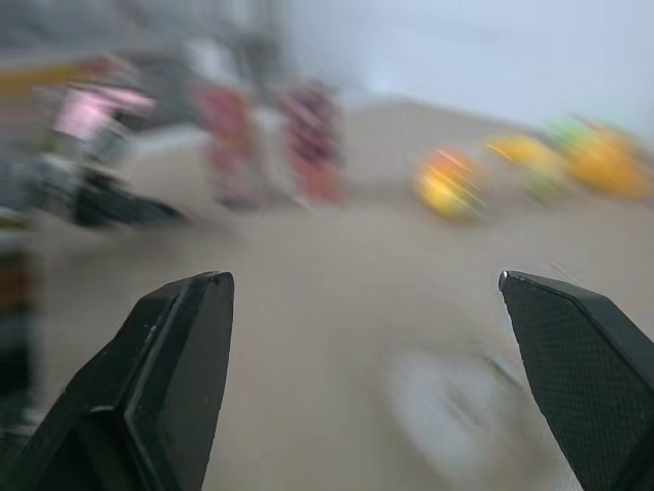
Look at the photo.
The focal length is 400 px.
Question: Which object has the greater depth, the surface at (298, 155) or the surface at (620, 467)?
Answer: the surface at (298, 155)

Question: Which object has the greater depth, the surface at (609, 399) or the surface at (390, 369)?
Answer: the surface at (390, 369)

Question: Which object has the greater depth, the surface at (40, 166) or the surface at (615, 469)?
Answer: the surface at (40, 166)

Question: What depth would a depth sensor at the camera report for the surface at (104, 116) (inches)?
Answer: roughly 16.1 inches

